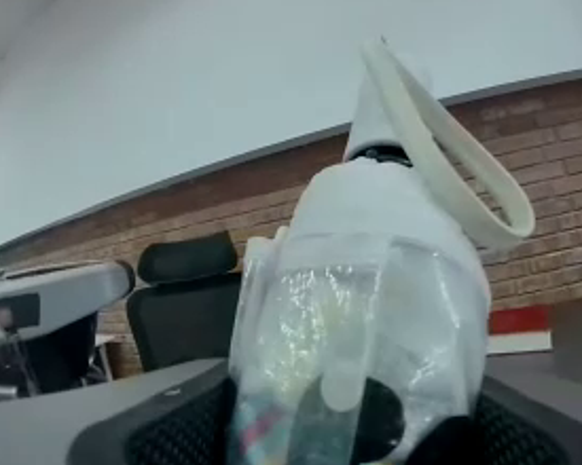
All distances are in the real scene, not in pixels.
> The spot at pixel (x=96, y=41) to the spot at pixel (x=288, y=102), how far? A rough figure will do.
It's about 139 centimeters.
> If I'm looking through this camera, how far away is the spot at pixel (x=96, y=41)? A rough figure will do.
I'd estimate 158 centimeters.
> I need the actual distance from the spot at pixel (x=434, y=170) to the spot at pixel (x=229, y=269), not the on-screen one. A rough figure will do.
Around 110 centimeters.
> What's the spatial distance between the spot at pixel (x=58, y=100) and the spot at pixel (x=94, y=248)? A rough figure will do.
Estimated: 94 centimeters.
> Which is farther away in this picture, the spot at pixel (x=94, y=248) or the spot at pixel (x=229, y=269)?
The spot at pixel (x=94, y=248) is farther.
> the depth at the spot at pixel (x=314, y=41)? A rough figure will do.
104 centimeters from the camera.
